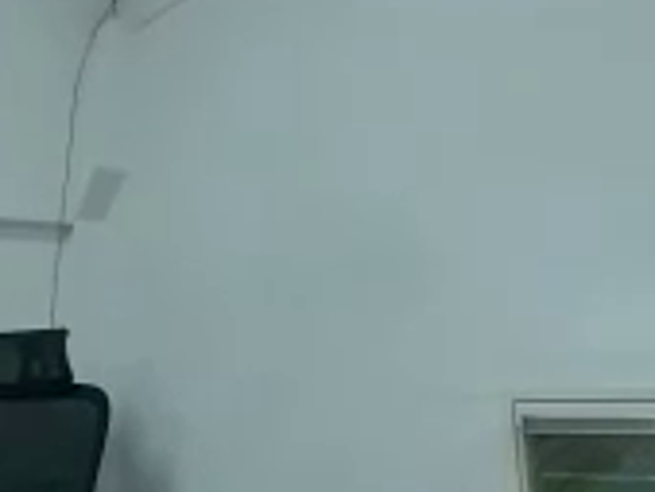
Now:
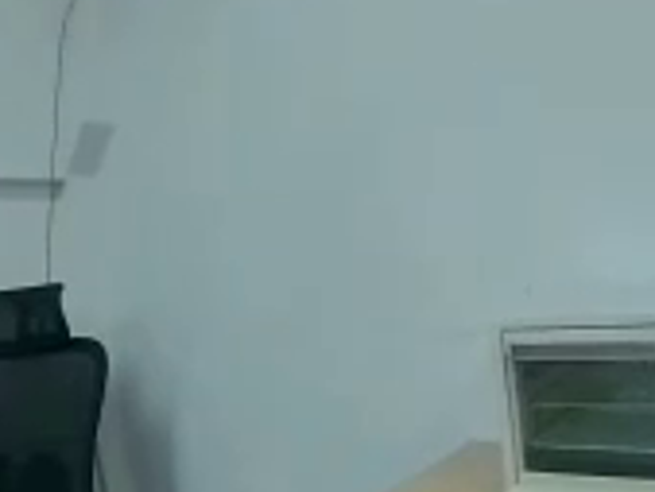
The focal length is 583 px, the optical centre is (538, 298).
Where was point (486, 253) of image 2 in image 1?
[494, 319]
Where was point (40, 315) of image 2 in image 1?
[44, 359]
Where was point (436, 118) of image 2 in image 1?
[448, 184]
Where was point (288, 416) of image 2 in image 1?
[290, 472]
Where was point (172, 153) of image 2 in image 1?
[183, 204]
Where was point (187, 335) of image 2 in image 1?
[191, 386]
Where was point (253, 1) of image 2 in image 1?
[270, 60]
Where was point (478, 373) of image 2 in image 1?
[486, 439]
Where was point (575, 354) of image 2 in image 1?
[582, 428]
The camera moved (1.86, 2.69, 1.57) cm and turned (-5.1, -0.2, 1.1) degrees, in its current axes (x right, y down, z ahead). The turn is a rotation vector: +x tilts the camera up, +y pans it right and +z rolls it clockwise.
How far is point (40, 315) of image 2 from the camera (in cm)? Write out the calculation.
In image 1: (44, 359)
Lens distortion: too large to triangulate
Depth ≈ 123.0 cm
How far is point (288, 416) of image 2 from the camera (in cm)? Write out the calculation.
In image 1: (290, 472)
Lens distortion: too large to triangulate
Depth ≈ 129.7 cm
